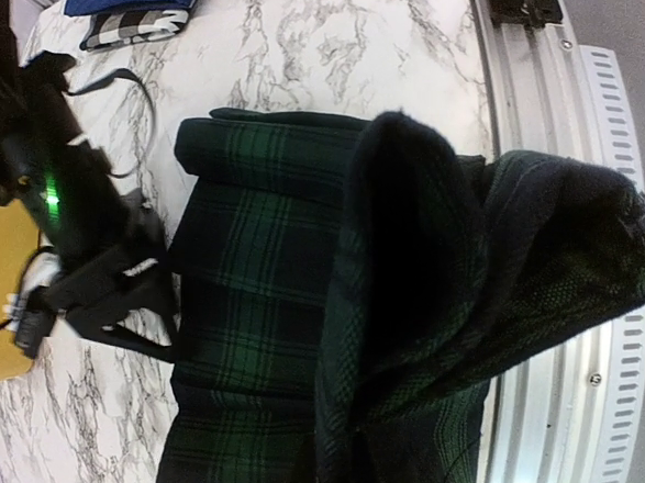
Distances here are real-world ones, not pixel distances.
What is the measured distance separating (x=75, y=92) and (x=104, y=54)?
0.06m

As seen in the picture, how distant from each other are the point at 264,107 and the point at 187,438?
0.27 meters

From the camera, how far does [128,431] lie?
11.95 inches

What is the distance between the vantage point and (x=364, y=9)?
0.29m

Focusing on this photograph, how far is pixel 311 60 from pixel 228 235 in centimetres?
16.8

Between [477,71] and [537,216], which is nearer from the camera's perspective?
[537,216]

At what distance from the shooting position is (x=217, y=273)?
9.93 inches

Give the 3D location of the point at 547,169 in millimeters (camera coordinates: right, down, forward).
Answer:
(73, -24, 104)

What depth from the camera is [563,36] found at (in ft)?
0.80

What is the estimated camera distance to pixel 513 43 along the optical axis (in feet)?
0.84

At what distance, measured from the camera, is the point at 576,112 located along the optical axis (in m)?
0.23

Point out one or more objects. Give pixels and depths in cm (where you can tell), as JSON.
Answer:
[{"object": "black-and-white checked cloth", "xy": [133, 27], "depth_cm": 33.2}, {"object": "tartan cloth", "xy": [413, 316]}]

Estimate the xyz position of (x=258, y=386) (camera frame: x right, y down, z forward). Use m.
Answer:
(-0.044, 0.099, 0.239)

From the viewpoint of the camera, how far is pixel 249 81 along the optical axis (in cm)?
31.0

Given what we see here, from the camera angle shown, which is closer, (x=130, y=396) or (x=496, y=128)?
(x=496, y=128)

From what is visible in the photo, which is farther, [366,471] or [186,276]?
[186,276]

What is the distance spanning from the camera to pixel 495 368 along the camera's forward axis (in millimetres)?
110

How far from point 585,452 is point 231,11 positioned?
0.52m
